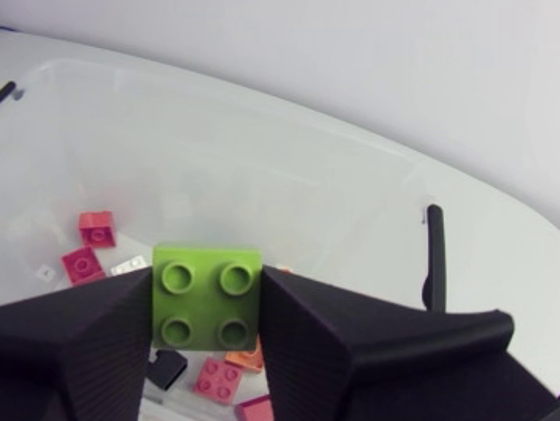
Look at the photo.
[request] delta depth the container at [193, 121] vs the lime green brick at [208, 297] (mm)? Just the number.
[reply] 123
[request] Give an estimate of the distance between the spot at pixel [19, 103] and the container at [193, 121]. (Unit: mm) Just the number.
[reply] 123
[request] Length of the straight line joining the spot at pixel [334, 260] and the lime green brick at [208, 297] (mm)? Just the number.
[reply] 194
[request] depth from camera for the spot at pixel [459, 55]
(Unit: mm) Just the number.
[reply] 389
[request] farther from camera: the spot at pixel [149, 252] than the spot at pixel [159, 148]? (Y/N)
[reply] Y
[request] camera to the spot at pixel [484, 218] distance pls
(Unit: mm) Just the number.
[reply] 456
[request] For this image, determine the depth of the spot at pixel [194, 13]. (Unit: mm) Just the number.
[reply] 443
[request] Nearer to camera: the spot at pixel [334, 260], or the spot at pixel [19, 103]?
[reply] spot at pixel [19, 103]
